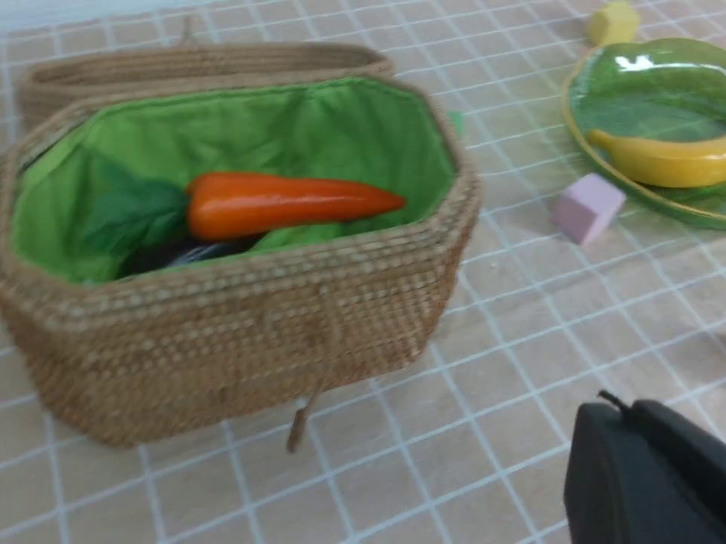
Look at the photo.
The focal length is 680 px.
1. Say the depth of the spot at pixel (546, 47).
It's about 74.6 cm away.
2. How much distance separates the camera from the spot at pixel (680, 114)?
About 66.1 cm.
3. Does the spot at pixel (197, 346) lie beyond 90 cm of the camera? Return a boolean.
False
